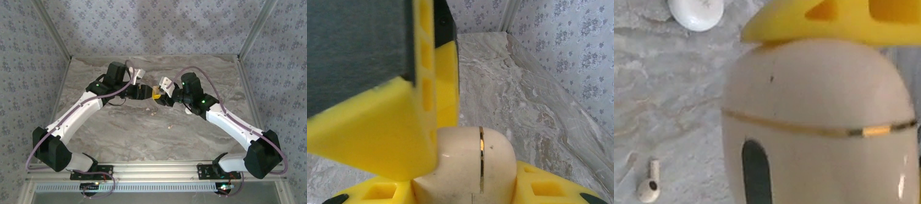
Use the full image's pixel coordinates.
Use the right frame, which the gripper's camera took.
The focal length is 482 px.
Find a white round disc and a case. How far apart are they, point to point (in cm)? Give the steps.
White round disc: pixel (696, 0), depth ≈ 38.3 cm
Case: pixel (822, 151), depth ≈ 7.8 cm
Difference across the image ≈ 9.8 cm
Depth difference = 38.3 - 7.8 = 30.5 cm
Distance = √(difference across the image² + depth difference²) = √(9.8² + 30.5²) = 32.0 cm
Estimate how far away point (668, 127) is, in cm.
36.6
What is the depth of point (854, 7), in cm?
9.4
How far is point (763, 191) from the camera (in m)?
0.087
